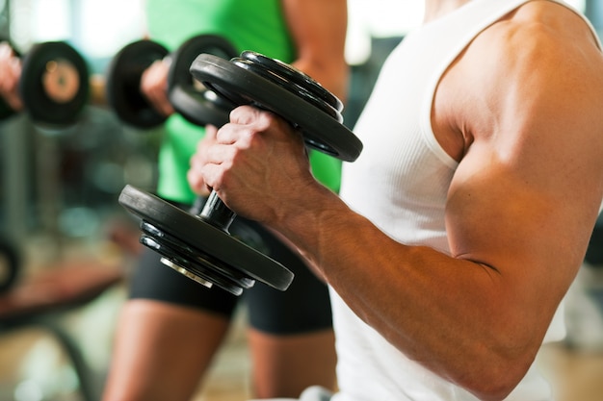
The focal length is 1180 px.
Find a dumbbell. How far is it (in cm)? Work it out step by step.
Pixel: (215, 220)
Opposite edges: (186, 274), (296, 70)
Size in the image = √((296 - 186)² + (274 - 70)²) = 232 px
Real size ≈ 25.8 cm
Distance from the camera = focal length × real size / size in the image = 1180 × 25.8 / 232 = 131.2 cm
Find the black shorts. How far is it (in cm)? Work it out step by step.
Pixel: (257, 298)
Opposite edges: (134, 273), (328, 300)
Size in the image = √((328 - 134)² + (300 - 273)²) = 196 px
Real size ≈ 33.4 cm
Distance from the camera = focal length × real size / size in the image = 1180 × 33.4 / 196 = 201.1 cm
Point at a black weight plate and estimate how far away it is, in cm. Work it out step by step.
Pixel: (205, 238)
Opposite edges: (120, 194), (290, 283)
Size in the image = √((290 - 120)² + (283 - 194)²) = 192 px
Real size ≈ 21.3 cm
Distance from the camera = focal length × real size / size in the image = 1180 × 21.3 / 192 = 130.9 cm
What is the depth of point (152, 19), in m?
2.19
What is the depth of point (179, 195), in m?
2.09
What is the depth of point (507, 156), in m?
1.30
